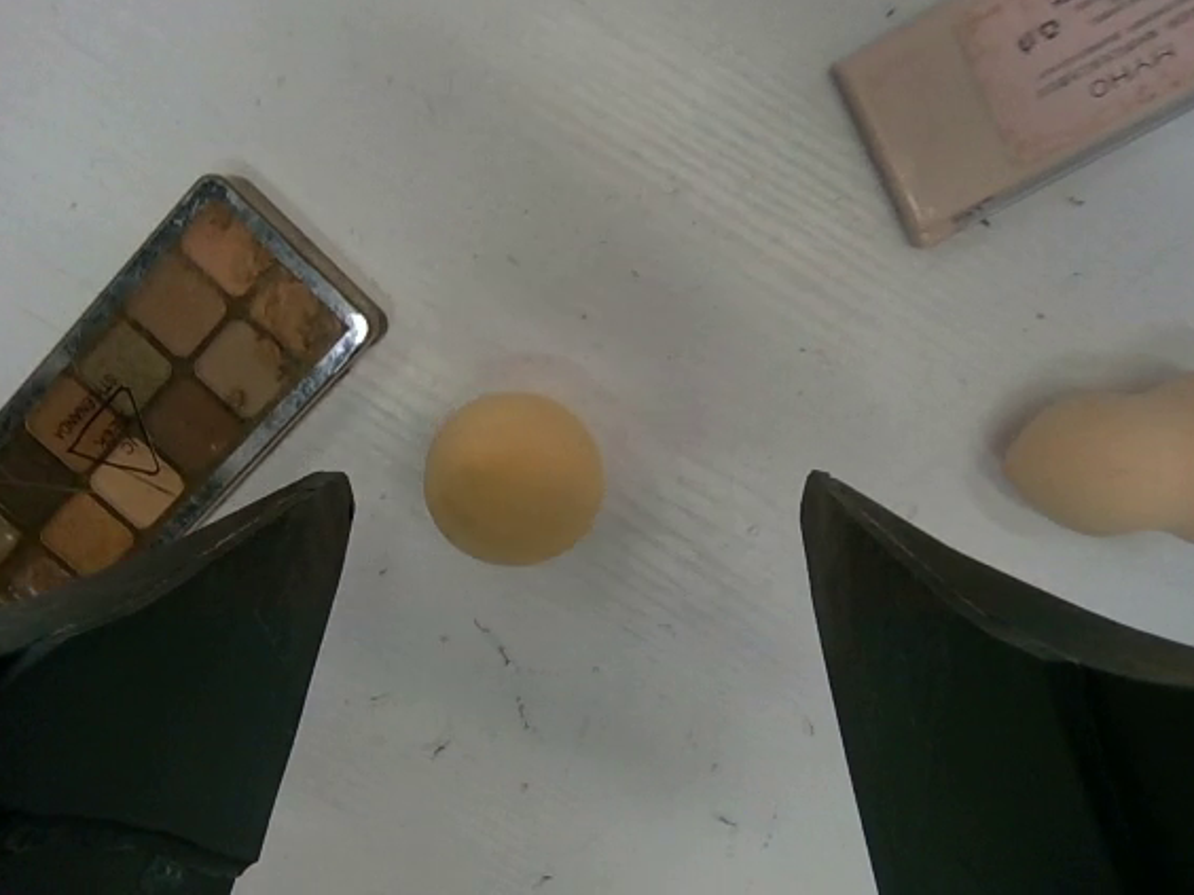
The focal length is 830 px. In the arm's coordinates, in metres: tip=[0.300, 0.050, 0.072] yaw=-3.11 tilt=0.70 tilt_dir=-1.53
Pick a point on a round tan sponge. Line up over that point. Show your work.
Round tan sponge: pixel (513, 479)
Going straight down, the gripper lands at: (580, 447)
Error right in the image ≈ -0.014 m
Error up in the image ≈ -0.006 m
Image right, in the arm's axes = (cos(yaw), sin(yaw)) = (cos(-3.11), sin(-3.11)) = (-1.000, -0.032)
Image up, in the arm's axes = (-sin(yaw), cos(yaw)) = (0.032, -1.000)
Move = error right * image right + error up * image up = -0.014 * (-1.000, -0.032) + (-0.006) * (0.032, -1.000) = (0.014, 0.006) m
New position = tip + move = (0.300, 0.050) + (0.014, 0.006) = (0.314, 0.056) m
Distance to move = sqrt(0.014^2 + 0.006^2) = 0.015 m
Lined up before the move (within 0.02 m)? 0.015 < 0.02, so yes
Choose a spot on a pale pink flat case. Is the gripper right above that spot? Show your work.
Pale pink flat case: pixel (1063, 51)
Going straight down, the gripper lands at: (580, 447)
Error right in the image ≈ 0.104 m
Error up in the image ≈ 0.085 m
Image right, in the arm's axes = (cos(yaw), sin(yaw)) = (cos(-3.11), sin(-3.11)) = (-1.000, -0.032)
Image up, in the arm's axes = (-sin(yaw), cos(yaw)) = (0.032, -1.000)
Move = error right * image right + error up * image up = 0.104 * (-1.000, -0.032) + 0.085 * (0.032, -1.000) = (-0.101, -0.088) m
New position = tip + move = (0.300, 0.050) + (-0.101, -0.088) = (0.199, -0.038) m
Distance to move = sqrt((-0.101)^2 + (-0.088)^2) = 0.134 m
Lined up (within 0.02 m)? 0.134 >= 0.02, so no
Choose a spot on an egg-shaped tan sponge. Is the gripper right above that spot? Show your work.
Egg-shaped tan sponge: pixel (1169, 458)
Going straight down, the gripper lands at: (580, 447)
Error right in the image ≈ 0.126 m
Error up in the image ≈ 0.000 m
Image right, in the arm's axes = (cos(yaw), sin(yaw)) = (cos(-3.11), sin(-3.11)) = (-1.000, -0.032)
Image up, in the arm's axes = (-sin(yaw), cos(yaw)) = (0.032, -1.000)
Move = error right * image right + error up * image up = 0.126 * (-1.000, -0.032) + 0.000 * (0.032, -1.000) = (-0.126, -0.004) m
New position = tip + move = (0.300, 0.050) + (-0.126, -0.004) = (0.174, 0.046) m
Distance to move = sqrt((-0.126)^2 + (-0.004)^2) = 0.126 m
Lined up (within 0.02 m)? 0.126 >= 0.02, so no
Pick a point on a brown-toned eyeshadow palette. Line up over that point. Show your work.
Brown-toned eyeshadow palette: pixel (145, 390)
Going straight down, the gripper lands at: (580, 447)
Error right in the image ≈ -0.107 m
Error up in the image ≈ 0.007 m
Image right, in the arm's axes = (cos(yaw), sin(yaw)) = (cos(-3.11), sin(-3.11)) = (-1.000, -0.032)
Image up, in the arm's axes = (-sin(yaw), cos(yaw)) = (0.032, -1.000)
Move = error right * image right + error up * image up = -0.107 * (-1.000, -0.032) + 0.007 * (0.032, -1.000) = (0.107, -0.004) m
New position = tip + move = (0.300, 0.050) + (0.107, -0.004) = (0.407, 0.046) m
Distance to move = sqrt(0.107^2 + (-0.004)^2) = 0.107 m
Lined up before the move (within 0.02 m)? 0.107 >= 0.02, so no
